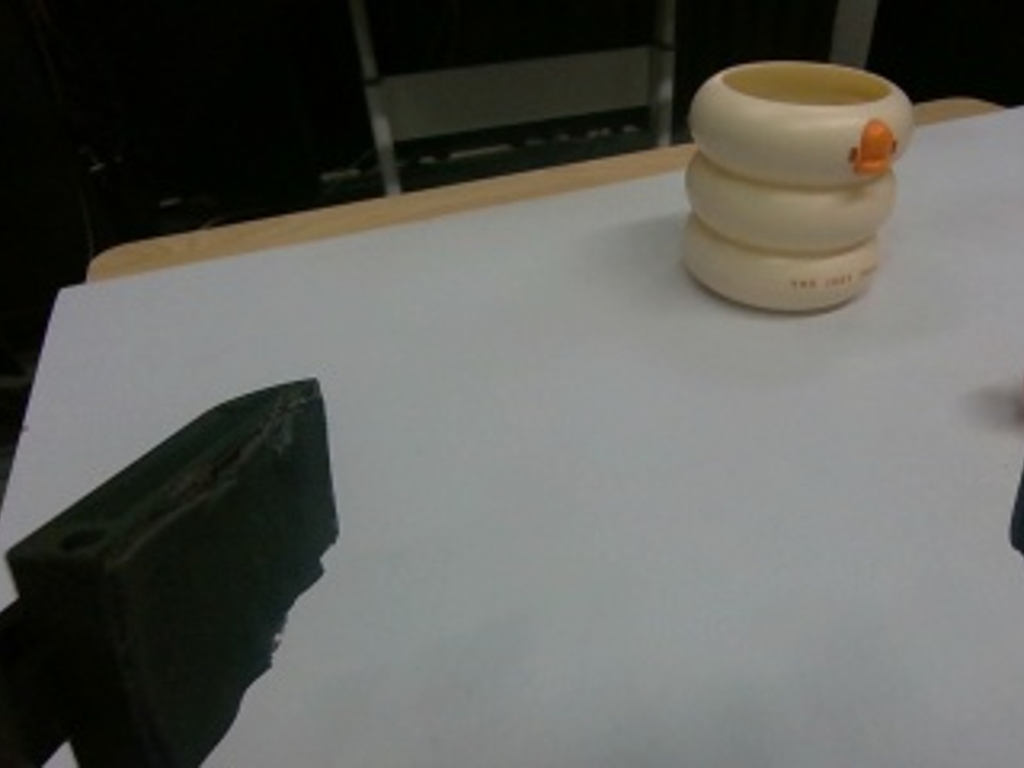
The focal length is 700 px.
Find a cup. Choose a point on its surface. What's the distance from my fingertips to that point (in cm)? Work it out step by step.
Where the fingertips would meet: at (670, 397), depth ~ 11.2 cm
Cup: at (804, 123), depth ~ 29.2 cm
Ahead = object depth - fingertip depth = 29.2 - 11.2 = 18.0 cm
Right of the fingertips ~ 7.3 cm
Down from the fingertips ~ -11.2 cm
Distance = sqrt(ahead**2 + right**2 + down**2) = sqrt(18.0**2 + 7.3**2 + (-11.2)**2) = 22.4 cm
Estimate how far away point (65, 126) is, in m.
1.14
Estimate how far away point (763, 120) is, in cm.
29.7
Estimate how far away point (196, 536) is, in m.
0.06
